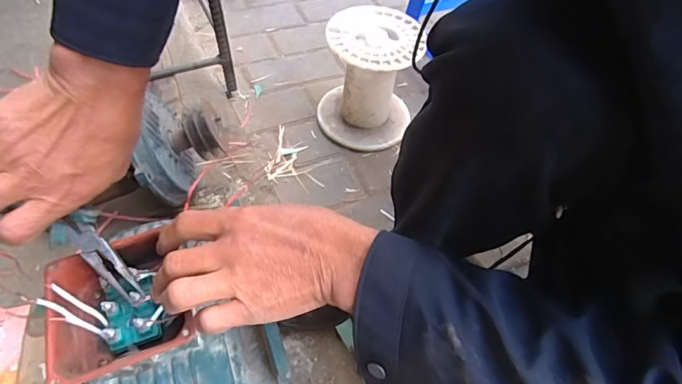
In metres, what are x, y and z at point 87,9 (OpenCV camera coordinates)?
(-0.159, -0.115, 0.280)

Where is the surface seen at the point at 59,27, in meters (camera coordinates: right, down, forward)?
(-0.184, -0.107, 0.290)

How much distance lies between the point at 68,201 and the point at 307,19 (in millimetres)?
1151

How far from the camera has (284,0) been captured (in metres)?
1.39

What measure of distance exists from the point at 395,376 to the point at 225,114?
2.009 feet

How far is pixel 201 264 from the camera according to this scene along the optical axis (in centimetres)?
31.9

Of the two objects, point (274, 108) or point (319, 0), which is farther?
point (319, 0)

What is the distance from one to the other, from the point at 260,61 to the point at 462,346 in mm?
1071

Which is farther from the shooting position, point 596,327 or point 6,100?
point 6,100

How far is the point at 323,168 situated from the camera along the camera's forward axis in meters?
0.98

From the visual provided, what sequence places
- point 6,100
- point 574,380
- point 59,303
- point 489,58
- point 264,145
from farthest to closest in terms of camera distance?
point 264,145
point 59,303
point 6,100
point 574,380
point 489,58

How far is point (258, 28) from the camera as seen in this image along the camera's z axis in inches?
50.83

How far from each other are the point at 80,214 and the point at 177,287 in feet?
0.37

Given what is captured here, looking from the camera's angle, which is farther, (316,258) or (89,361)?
(89,361)

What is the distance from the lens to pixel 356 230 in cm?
32.1

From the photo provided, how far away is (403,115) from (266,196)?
1.661 ft

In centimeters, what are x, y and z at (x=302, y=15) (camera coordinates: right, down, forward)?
(-11.7, -53.8, 135.4)

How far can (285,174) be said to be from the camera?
3.156 feet

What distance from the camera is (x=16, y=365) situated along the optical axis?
53.0cm

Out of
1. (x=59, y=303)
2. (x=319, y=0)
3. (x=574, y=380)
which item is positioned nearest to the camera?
(x=574, y=380)

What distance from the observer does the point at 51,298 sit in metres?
0.33

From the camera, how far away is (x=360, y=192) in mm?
951
